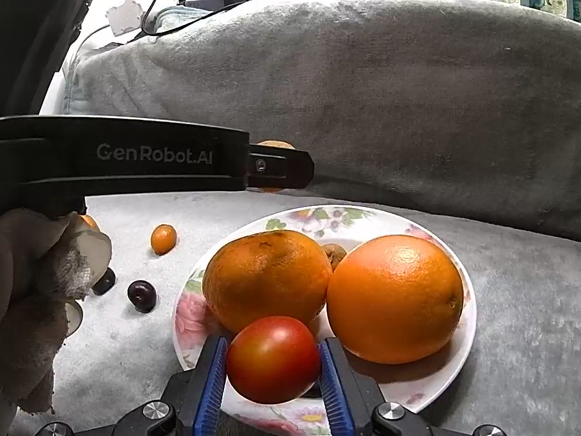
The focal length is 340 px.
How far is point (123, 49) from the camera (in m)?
0.36
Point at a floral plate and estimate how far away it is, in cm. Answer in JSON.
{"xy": [416, 383], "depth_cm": 14.5}
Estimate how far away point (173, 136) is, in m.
0.08
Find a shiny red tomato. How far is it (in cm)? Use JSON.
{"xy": [274, 355], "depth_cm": 11.2}
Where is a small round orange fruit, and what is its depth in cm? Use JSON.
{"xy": [397, 290], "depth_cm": 13.6}
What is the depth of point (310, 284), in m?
0.17
